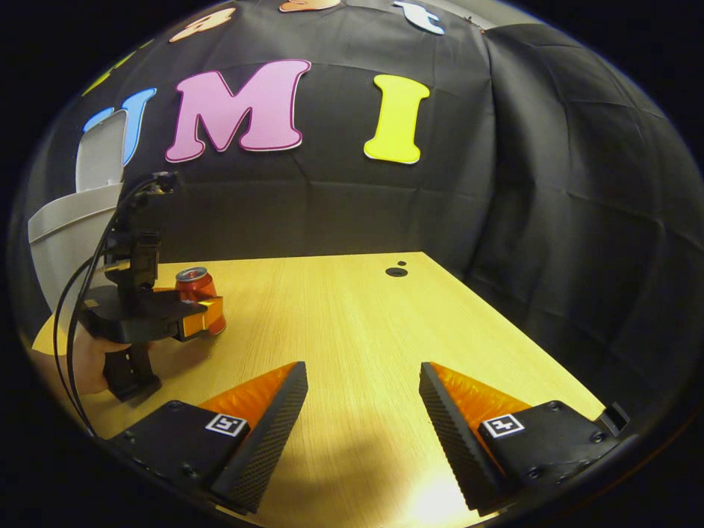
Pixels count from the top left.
How far away from the viewer does the surface at x=549, y=266 sit (cm)? Number only. 53.1
Please tell me the depth of the surface at x=240, y=233 as seen from the camera. Report lengths in cm. Number only. 61.0
The surface at x=340, y=446: less than 8 centimeters from camera? Answer yes or no. no
